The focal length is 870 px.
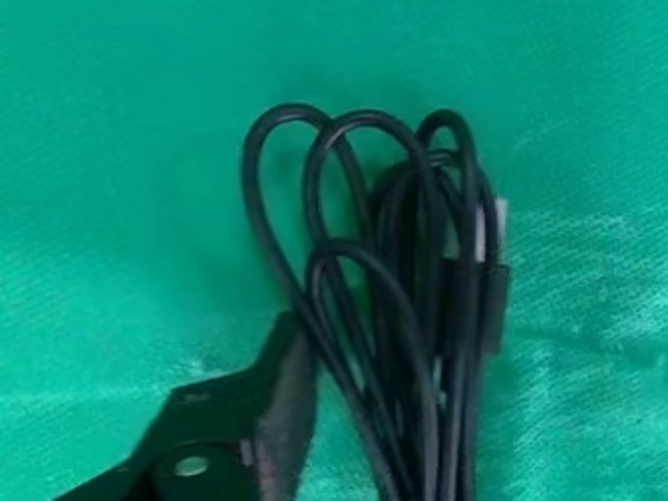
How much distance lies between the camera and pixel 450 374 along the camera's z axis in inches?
5.94

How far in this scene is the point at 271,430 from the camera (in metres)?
0.125

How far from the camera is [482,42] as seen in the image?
6.01 inches

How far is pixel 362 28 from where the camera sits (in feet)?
0.500

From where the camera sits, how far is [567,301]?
0.160 m

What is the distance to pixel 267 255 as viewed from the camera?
0.155m

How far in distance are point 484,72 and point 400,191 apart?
0.026 metres

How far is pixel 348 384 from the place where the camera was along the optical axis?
6.07 inches

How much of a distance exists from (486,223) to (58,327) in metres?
0.077

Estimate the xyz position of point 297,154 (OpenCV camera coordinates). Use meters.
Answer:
(-0.006, -0.017, 0.156)

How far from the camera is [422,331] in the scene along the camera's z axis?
15.2cm

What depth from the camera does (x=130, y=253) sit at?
0.158 meters

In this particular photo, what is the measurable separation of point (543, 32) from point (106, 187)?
0.263ft

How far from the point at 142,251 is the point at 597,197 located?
82 millimetres

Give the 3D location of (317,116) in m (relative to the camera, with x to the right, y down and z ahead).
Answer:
(-0.002, -0.023, 0.152)

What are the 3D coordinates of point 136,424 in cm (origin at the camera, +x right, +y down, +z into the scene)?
(-3.5, 3.2, 16.3)

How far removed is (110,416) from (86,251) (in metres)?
0.030

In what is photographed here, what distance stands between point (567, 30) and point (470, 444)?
7.6 centimetres
